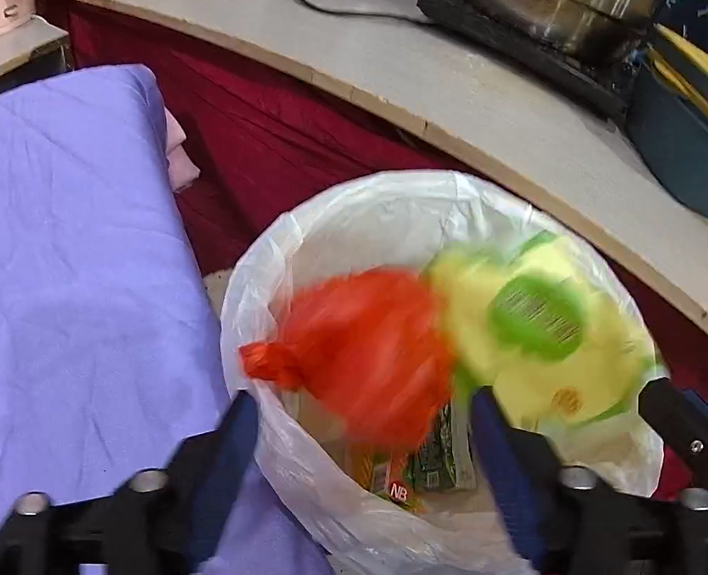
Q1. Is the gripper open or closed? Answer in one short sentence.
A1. The gripper is open.

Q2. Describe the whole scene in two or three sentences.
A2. A round bin with a white plastic liner stands between a surface covered in purple cloth and a pale countertop with dark red fabric hanging below it. A blurry red plastic bag and a yellow and green wrapper are at the bin, with other packaging lying inside. Dark gripper fingers show along the lower part of the view, and part of a metal pot is visible on the counter.

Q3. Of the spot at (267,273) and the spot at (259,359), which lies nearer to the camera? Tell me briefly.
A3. The spot at (259,359), I think.

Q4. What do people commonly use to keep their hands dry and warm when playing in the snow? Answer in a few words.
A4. Waterproof gloves or mittens

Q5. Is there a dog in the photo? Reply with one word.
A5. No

